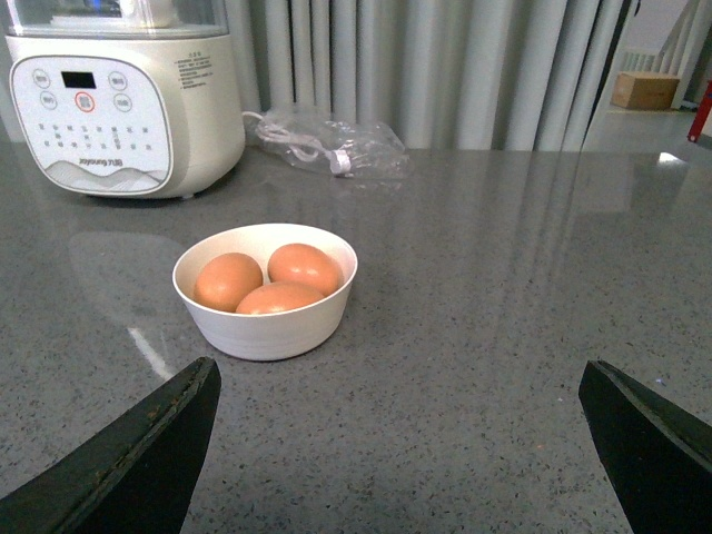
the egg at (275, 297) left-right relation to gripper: left
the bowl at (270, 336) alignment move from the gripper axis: left by 5.8 centimeters, down by 8.9 centimeters
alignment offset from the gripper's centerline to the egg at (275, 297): left by 5.6 centimeters, down by 7.4 centimeters
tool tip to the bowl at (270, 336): 16.5 centimeters
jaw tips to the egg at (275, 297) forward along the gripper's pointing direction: 14.3 centimeters
